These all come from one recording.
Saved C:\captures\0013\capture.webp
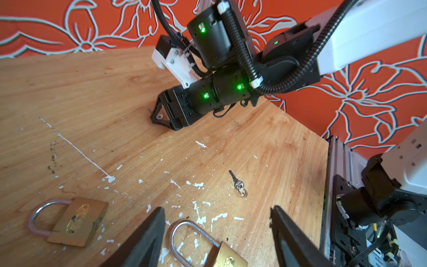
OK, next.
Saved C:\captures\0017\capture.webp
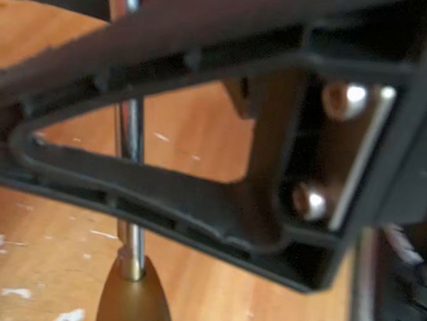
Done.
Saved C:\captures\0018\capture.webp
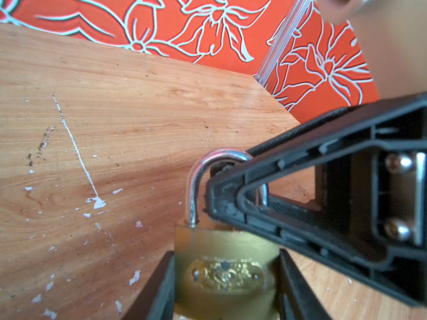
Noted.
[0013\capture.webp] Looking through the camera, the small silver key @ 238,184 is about 12 in away.
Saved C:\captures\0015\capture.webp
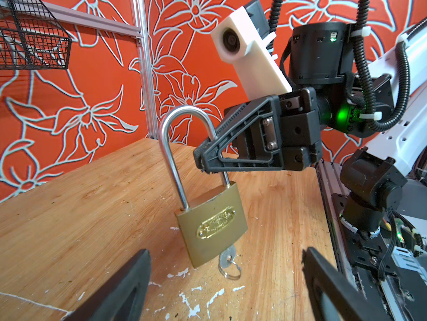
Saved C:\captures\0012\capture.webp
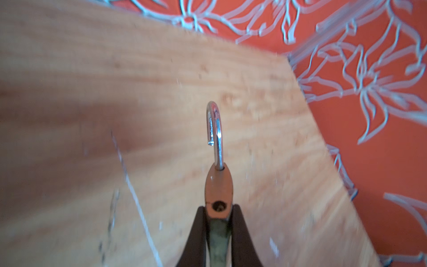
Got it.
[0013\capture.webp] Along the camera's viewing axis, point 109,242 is 8 in out.
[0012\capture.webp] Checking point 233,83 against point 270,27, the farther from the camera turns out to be point 270,27.
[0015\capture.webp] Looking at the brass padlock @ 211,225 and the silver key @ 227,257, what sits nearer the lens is the brass padlock.
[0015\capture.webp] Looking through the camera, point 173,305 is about 10 in away.
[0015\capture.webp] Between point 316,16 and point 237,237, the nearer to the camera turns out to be point 237,237.
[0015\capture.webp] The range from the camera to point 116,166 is 23 in.
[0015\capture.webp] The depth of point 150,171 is 23 in.
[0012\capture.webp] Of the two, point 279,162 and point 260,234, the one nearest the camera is point 260,234.
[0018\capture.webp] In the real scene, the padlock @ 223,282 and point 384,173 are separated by 3 in, point to point.
